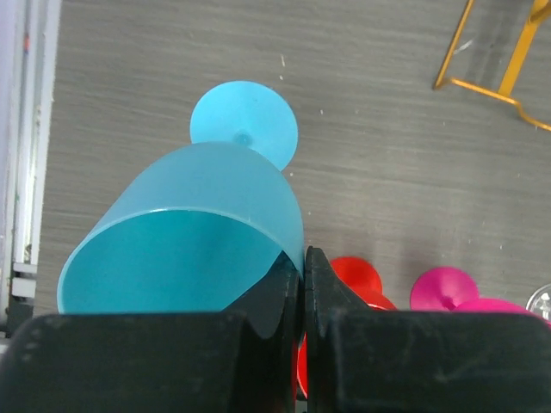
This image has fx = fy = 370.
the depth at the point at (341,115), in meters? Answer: Around 0.388m.
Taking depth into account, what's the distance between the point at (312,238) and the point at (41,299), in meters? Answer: Estimated: 0.314m.
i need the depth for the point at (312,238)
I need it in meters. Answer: Depth: 0.401m.
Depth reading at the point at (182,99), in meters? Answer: Its depth is about 0.406m.
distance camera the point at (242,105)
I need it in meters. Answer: The camera is 0.250m from the point at (242,105).
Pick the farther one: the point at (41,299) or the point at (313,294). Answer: I think the point at (41,299).
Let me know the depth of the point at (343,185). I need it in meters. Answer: 0.393m.
